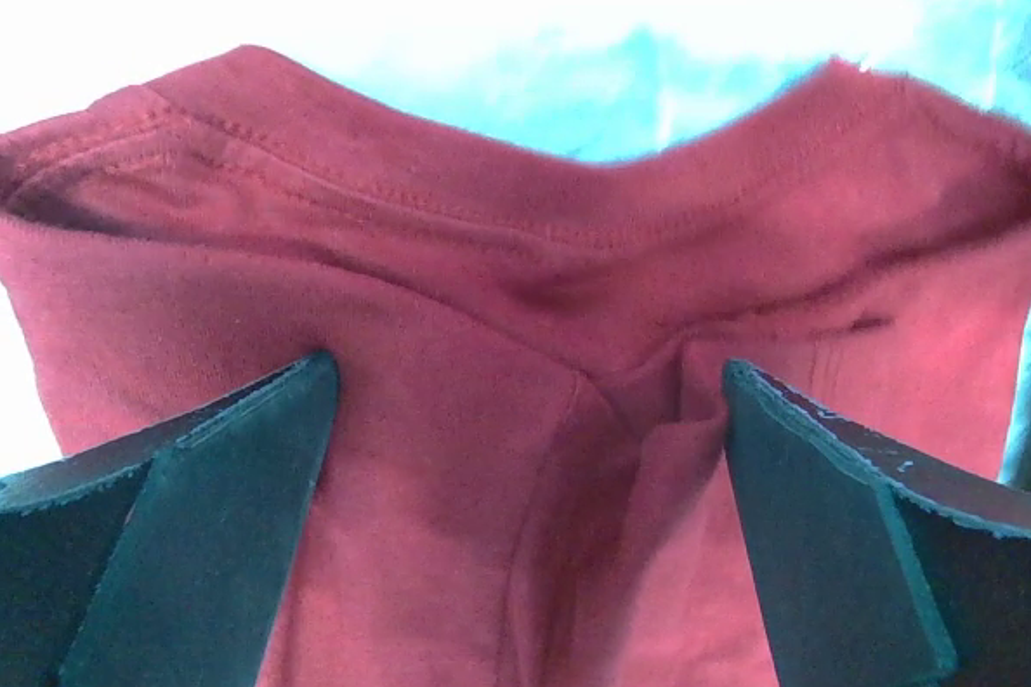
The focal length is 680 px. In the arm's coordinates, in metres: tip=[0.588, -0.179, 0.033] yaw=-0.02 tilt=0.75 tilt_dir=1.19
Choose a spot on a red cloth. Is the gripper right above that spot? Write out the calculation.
Red cloth: pixel (523, 533)
Where the gripper would land: (520, 369)
Offset right in the image ≈ 0.001 m
Offset up in the image ≈ -0.041 m
Image right, in the arm's axes = (cos(yaw), sin(yaw)) = (cos(-0.02), sin(-0.02)) = (1.000, -0.020)
Image up, in the arm's axes = (-sin(yaw), cos(yaw)) = (0.020, 1.000)
Move = offset right * image right + offset up * image up = 0.001 * (1.000, -0.020) + (-0.041) * (0.020, 1.000) = (0.000, -0.041) m
Goal = tip + move = (0.588, -0.179) + (0.000, -0.041) = (0.588, -0.220) m
Length of the move = sqrt(0.000^2 + (-0.041)^2) = 0.041 m
Lined up (within 0.02 m)? 0.041 >= 0.02, so no
